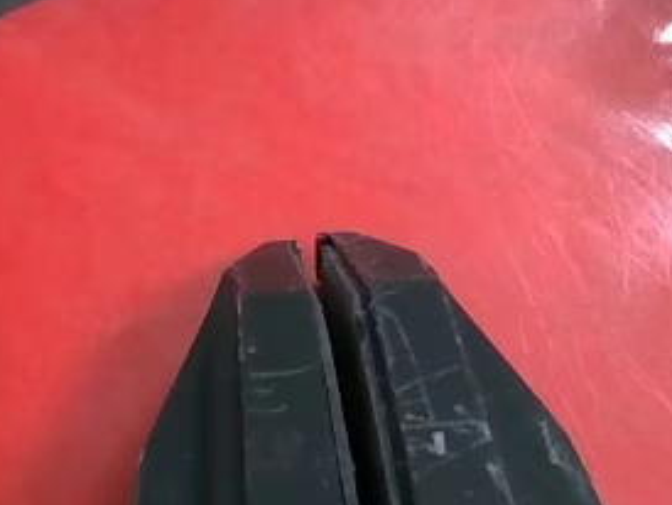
[request] depth of the spot at (626, 33)
A rough figure will do. Spell it out.
[reply] one hundred forty-two millimetres
[request] Would you say the spot at (334, 113) lies more than 160 millimetres from where the camera is? (Y/N)
[reply] N
[request] Distance of the spot at (153, 295) from the lens? A rough figure will do. Spell it out.
[reply] one hundred six millimetres
[request] camera to the spot at (344, 493) distance pls
A rough figure will do. Spell it out.
[reply] sixty-four millimetres
[request] which is deeper the spot at (226, 1) or the spot at (361, 503)
[reply] the spot at (226, 1)
